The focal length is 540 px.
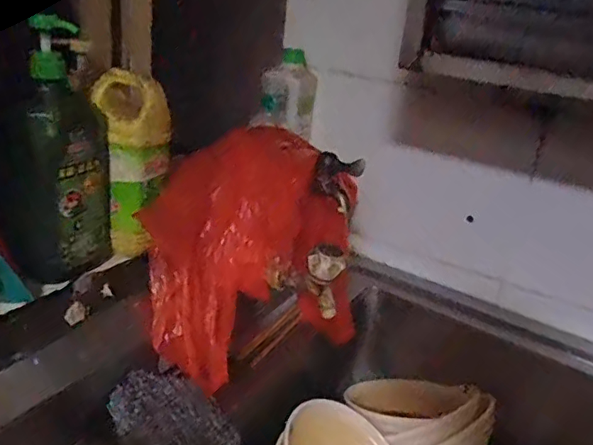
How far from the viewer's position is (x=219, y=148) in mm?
712

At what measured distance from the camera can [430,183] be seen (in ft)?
3.16

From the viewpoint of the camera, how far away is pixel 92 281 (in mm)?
663

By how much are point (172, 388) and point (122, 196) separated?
0.23m

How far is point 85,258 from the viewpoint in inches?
25.42

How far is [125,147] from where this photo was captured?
2.062ft

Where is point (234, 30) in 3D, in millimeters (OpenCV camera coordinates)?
(-104, -324, 914)

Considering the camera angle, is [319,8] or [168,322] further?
[319,8]

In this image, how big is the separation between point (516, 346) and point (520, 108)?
41.7 centimetres

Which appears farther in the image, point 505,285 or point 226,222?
point 505,285

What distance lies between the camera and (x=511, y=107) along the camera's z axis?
2.342 ft

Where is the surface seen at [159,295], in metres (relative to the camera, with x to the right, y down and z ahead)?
(-0.161, 0.085, 0.637)

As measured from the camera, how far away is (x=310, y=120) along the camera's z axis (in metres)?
1.05

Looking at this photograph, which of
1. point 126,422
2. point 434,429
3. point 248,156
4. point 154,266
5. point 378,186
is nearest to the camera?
point 126,422

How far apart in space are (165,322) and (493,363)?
0.61 metres

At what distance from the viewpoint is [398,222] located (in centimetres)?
106.3

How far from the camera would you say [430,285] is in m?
1.03

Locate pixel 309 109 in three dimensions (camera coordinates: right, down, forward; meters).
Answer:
(0.025, -0.217, 1.040)

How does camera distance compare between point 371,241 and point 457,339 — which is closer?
point 457,339

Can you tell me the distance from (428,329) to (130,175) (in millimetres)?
617

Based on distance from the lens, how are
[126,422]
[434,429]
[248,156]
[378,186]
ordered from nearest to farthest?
[126,422]
[248,156]
[434,429]
[378,186]

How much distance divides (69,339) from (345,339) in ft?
1.46

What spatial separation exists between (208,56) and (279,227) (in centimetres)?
43.8
